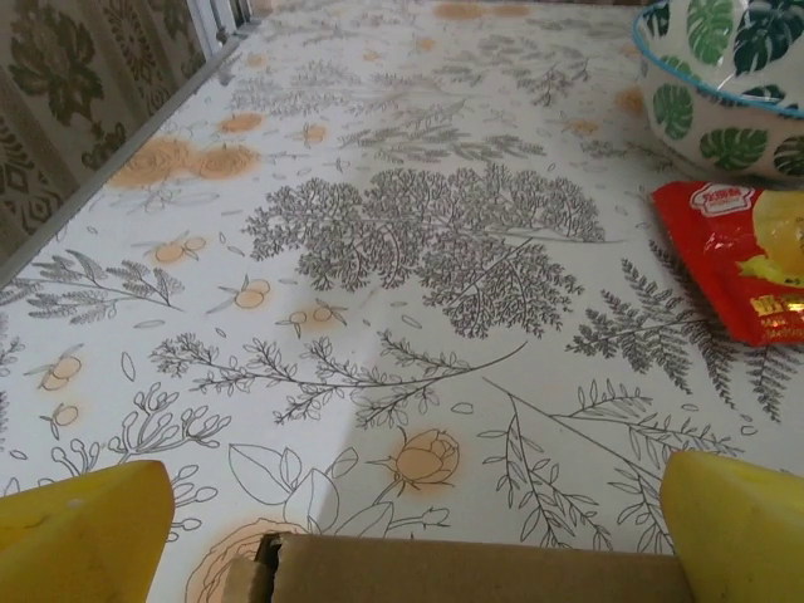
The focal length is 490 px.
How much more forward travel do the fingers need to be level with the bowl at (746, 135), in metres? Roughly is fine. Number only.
0.12

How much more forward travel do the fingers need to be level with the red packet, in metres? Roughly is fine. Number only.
0.11

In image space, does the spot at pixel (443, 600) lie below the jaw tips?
yes

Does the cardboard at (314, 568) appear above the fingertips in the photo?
no

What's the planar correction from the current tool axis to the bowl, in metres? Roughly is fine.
0.13 to the right; 0.05 up

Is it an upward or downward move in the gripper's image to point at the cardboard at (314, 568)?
down

